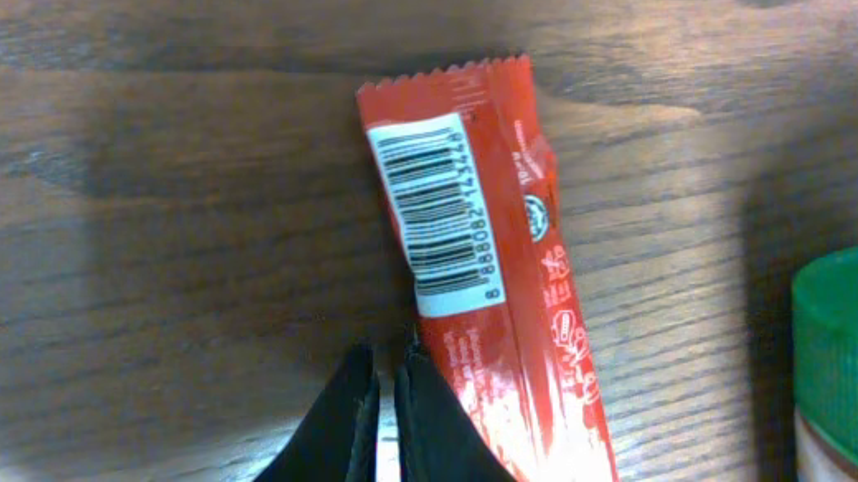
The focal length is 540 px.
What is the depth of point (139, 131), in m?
0.087
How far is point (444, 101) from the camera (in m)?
0.086
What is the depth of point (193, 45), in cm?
8.7
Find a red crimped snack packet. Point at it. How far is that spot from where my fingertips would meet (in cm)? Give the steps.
Where the fingertips would meet: at (375, 374), depth ≈ 9.5 cm
Red crimped snack packet: at (464, 154), depth ≈ 8.6 cm
Forward = object depth − fingertip depth = 8.6 − 9.5 = -0.9 cm
Right of the fingertips ≈ 1.4 cm
Down from the fingertips ≈ -3.9 cm
Total distance = √(forward² + right² + down²) = √((-0.9)² + 1.4² + (-3.9)²) = 4.2 cm
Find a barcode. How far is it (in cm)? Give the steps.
Pixel: (423, 154)
Edges: (414, 123), (468, 308)
Size in the image = √((468 − 414)² + (308 − 123)²) = 193 px
Physical size ≈ 3.2 cm
Depth = focal length × physical size / size in the image = 540 × 3.2 / 193 = 9.0 cm
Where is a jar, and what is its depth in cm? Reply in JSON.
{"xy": [848, 289], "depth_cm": 9.7}
